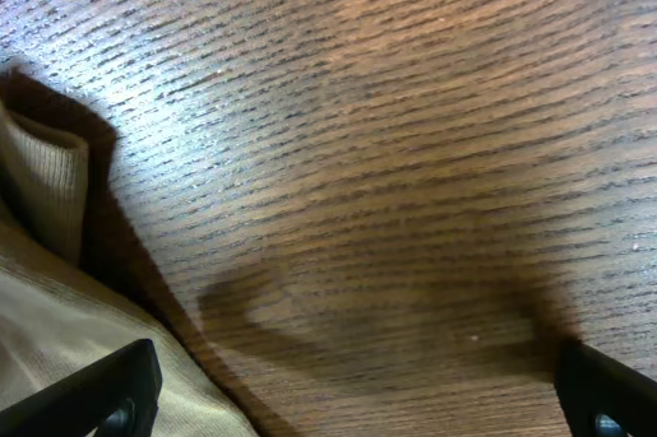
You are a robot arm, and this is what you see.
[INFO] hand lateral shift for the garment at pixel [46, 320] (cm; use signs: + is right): -7.9
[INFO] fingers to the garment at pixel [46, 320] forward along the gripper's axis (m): 0.009
